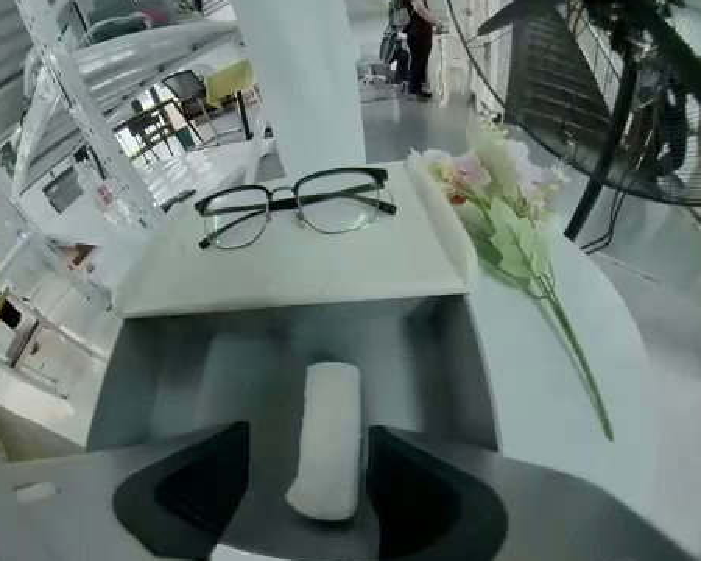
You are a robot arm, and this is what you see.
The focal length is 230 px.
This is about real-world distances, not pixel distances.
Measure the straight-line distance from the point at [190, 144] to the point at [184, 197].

Best guess: 311.4 centimetres.

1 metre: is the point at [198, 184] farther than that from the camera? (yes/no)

no

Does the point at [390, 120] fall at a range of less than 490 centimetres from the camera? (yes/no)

yes

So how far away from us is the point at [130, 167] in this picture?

I'd estimate 29.4 centimetres.

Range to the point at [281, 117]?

62.1 centimetres.

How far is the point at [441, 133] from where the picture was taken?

Roughly 174.9 centimetres.

